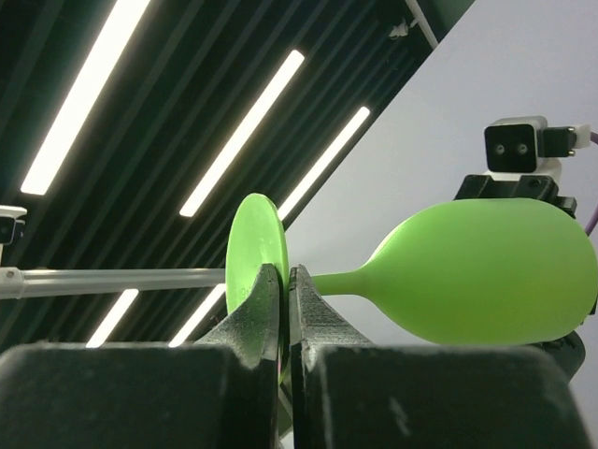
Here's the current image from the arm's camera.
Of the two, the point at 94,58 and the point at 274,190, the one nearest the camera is the point at 94,58.
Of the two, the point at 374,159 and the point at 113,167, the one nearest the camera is the point at 374,159.
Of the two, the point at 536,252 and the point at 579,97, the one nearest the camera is the point at 536,252.
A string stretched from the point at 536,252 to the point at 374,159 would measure 0.769 m.
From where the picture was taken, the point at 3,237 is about 0.561 m away.
